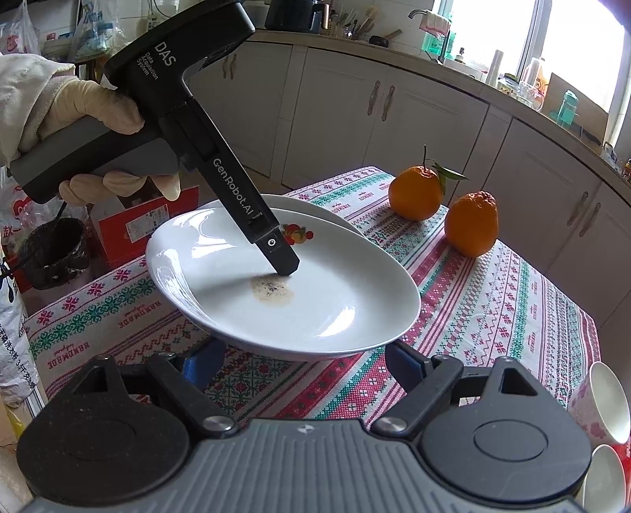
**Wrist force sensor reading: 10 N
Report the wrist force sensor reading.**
10 N

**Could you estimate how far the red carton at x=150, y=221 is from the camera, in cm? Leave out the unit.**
71.7

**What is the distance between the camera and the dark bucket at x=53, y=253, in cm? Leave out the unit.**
69.1

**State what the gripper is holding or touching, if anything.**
The gripper's jaws appear to be holding the near edge of a white plate.

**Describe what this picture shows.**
In a kitchen, a gloved hand points a black handheld device at a stained white plate above a patterned tablecloth, with two orange fruits on the table behind it.

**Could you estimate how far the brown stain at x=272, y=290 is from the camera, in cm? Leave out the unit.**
17.8

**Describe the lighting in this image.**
Bright daylight comes in through the window, which looks washed out, while the rest of the scene is clearly lit.

